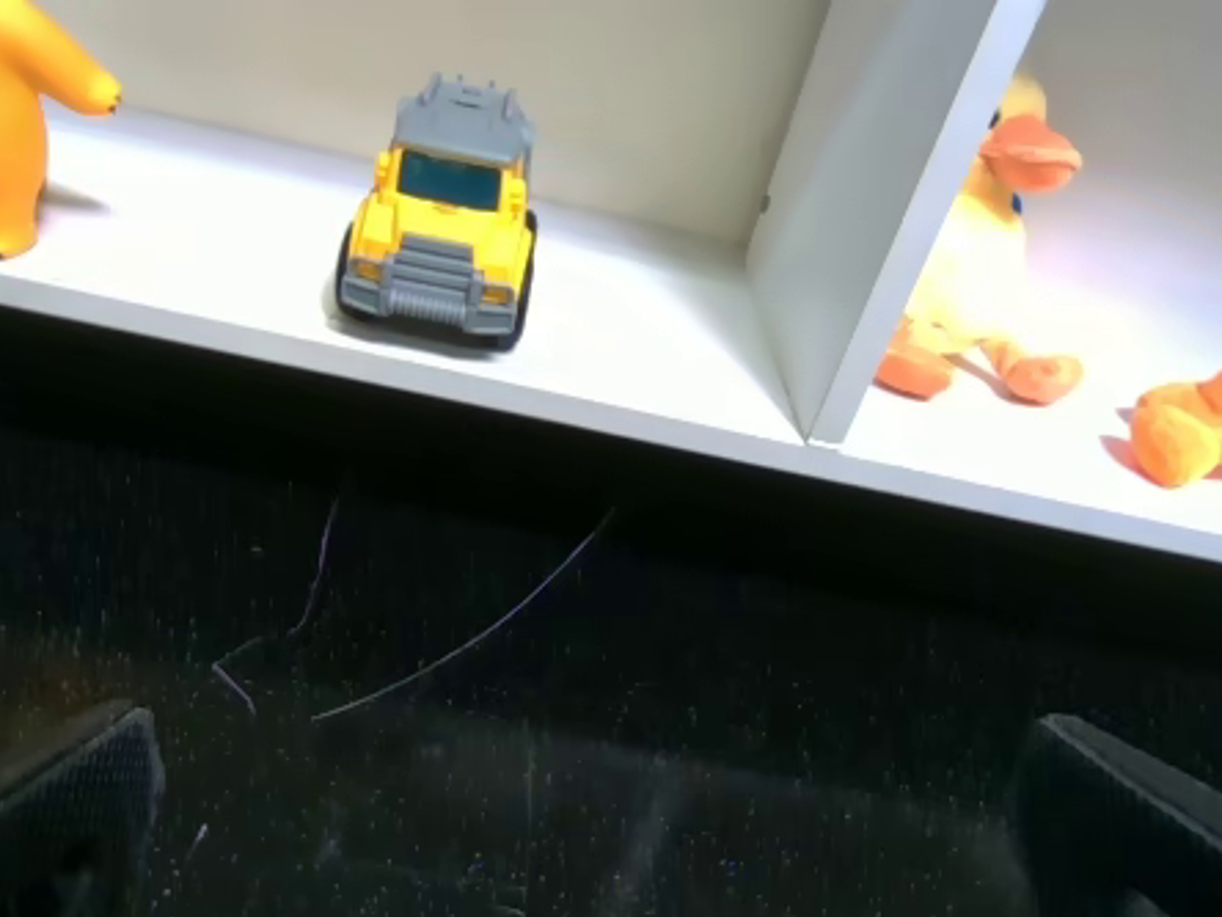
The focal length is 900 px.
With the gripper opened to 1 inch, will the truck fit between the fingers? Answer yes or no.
no

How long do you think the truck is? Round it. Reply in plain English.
Around 3 inches long.

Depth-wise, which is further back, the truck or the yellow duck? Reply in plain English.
The yellow duck is further.

